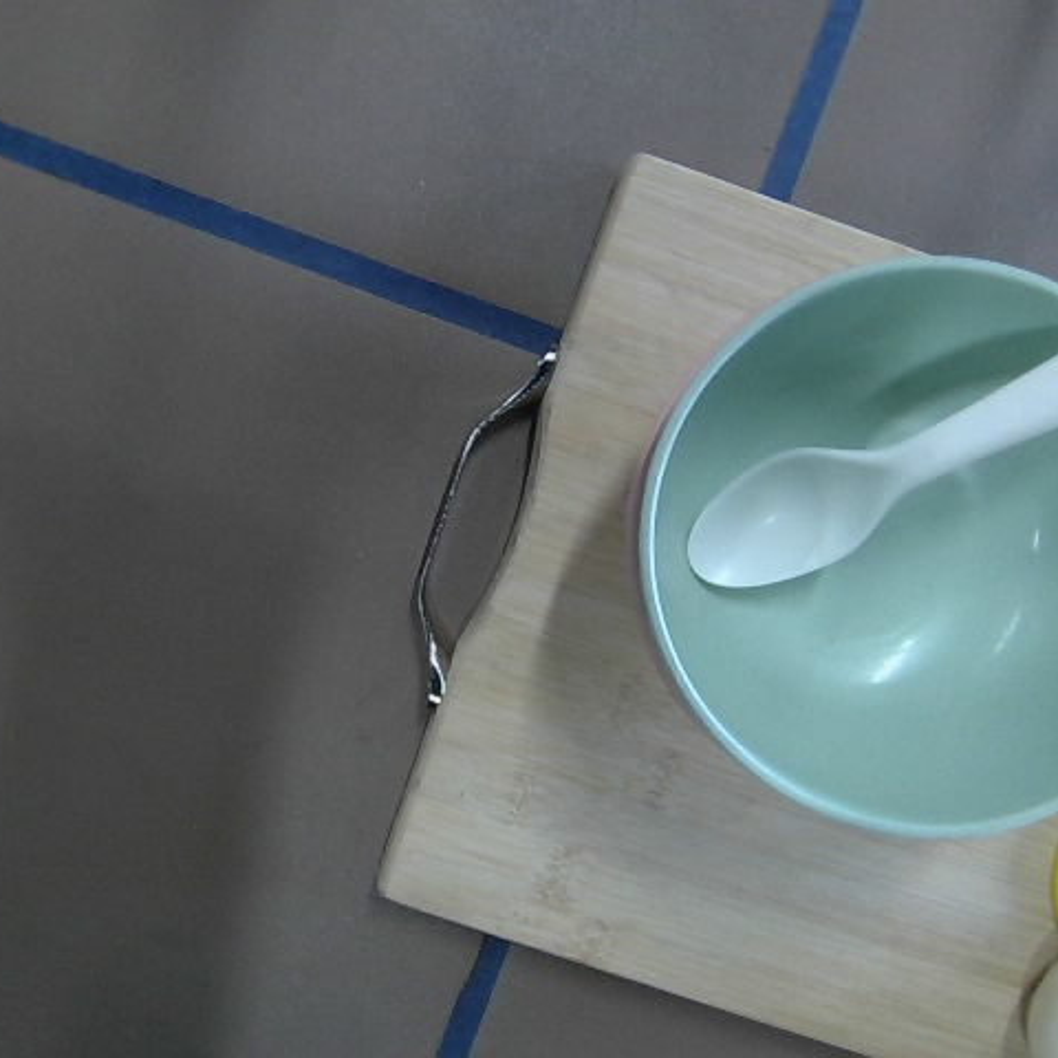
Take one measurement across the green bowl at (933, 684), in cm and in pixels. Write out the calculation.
Real size ≈ 13.3 cm
Opposite edges: (883, 263), (883, 829)
Size in the image = 829 - 263 = 566 px
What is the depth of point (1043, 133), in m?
0.32
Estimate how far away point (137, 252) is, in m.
0.31
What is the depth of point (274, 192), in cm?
31.2
